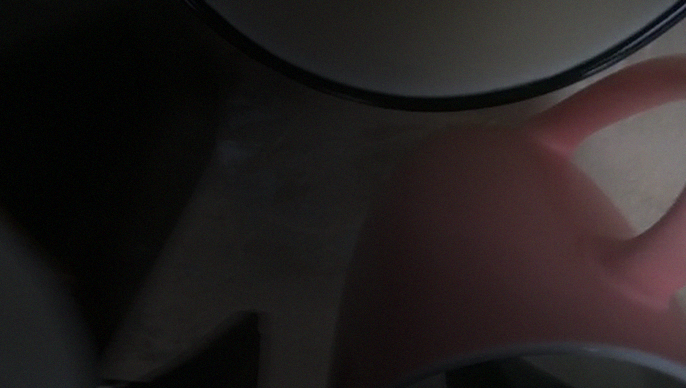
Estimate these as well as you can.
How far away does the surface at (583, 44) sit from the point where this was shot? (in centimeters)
8.2 centimeters.
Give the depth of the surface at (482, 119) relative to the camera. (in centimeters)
17.8 centimeters.
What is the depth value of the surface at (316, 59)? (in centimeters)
8.2 centimeters.
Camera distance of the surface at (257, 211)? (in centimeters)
20.3 centimeters.
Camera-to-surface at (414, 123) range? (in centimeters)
18.1 centimeters.
